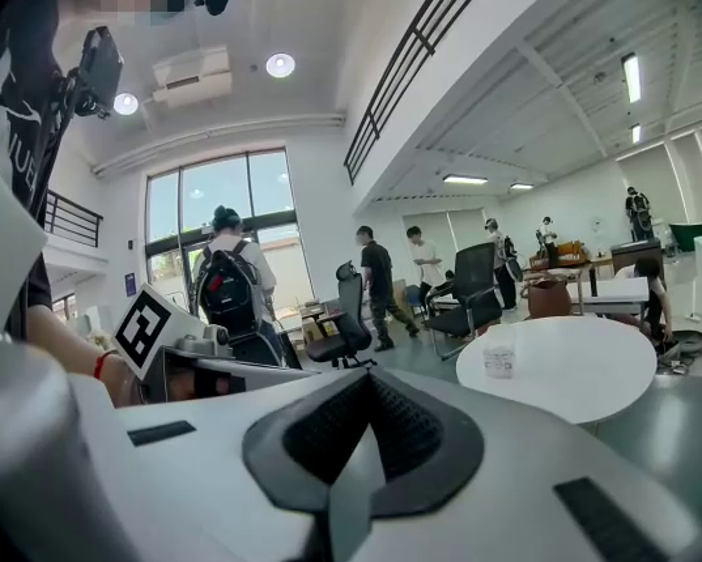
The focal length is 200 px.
Prompt: I want the one farther from the camera, the cup at (498, 361) or the point at (502, 106). Reply in plain English.
Response: The farther one is the point at (502, 106).

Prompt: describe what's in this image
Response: A wide-angle gripper view of a bright, high-ceilinged room where several people stand or work among desks, office chairs and a round white table, with black gripper jaws in the foreground.

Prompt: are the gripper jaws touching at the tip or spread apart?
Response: The jaws are touching at the far tip.

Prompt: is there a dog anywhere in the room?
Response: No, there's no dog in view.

